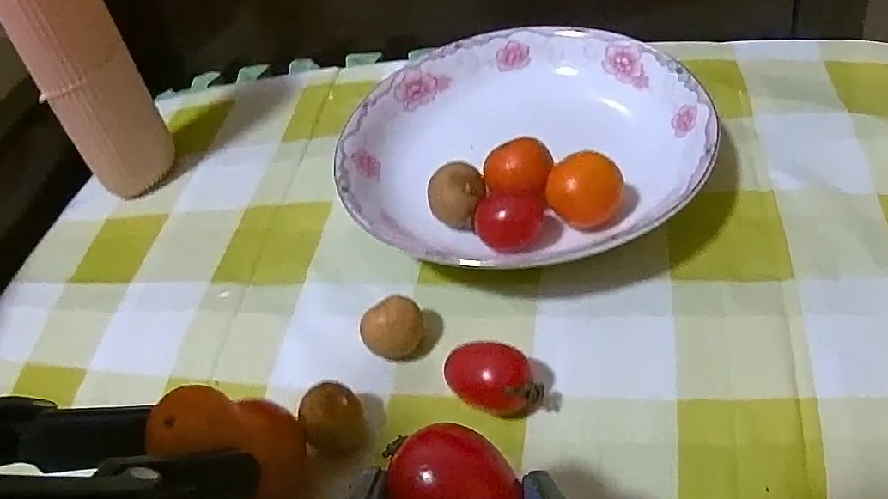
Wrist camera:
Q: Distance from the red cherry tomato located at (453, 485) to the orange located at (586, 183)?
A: My estimate is 165 mm.
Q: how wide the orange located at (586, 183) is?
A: Maybe 32 mm.
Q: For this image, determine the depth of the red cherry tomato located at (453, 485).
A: 132 mm or so.
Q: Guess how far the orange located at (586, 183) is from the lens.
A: 256 mm, roughly.
